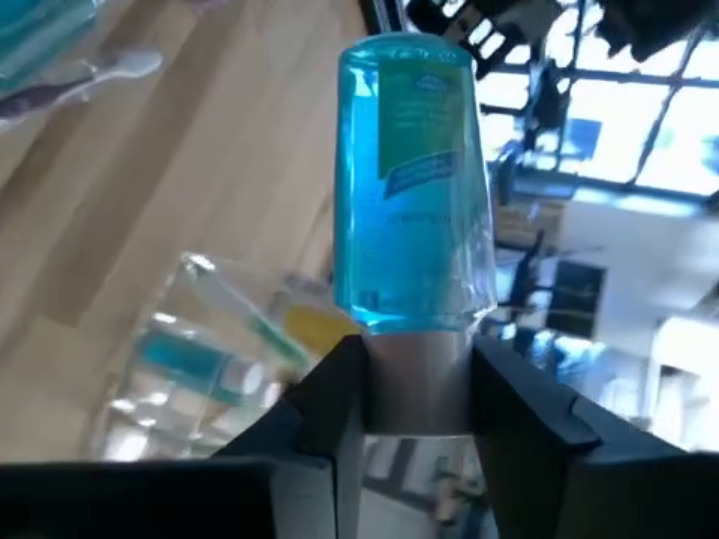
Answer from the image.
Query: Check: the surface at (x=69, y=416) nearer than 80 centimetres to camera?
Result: yep
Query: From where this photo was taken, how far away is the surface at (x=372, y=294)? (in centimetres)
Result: Approximately 8.7 centimetres.
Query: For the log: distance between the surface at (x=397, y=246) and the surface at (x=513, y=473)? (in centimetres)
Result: That's roughly 4.2 centimetres.
